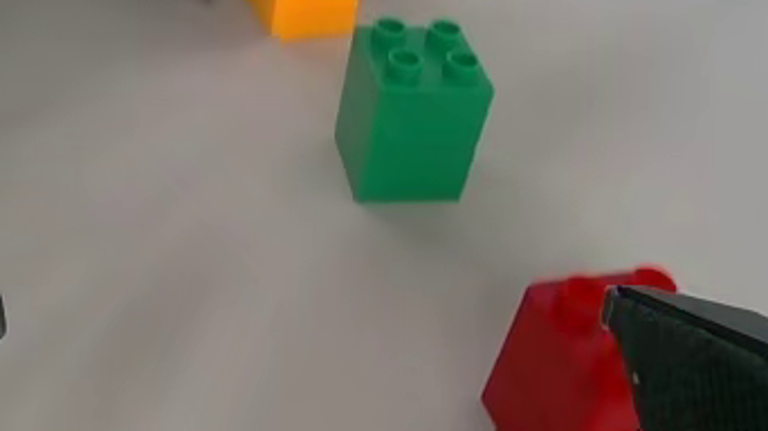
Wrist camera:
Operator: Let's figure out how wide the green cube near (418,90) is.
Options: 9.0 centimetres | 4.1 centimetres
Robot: 4.1 centimetres
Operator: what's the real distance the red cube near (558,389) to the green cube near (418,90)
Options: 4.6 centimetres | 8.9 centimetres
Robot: 8.9 centimetres
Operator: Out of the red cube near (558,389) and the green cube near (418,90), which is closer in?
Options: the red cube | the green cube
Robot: the red cube
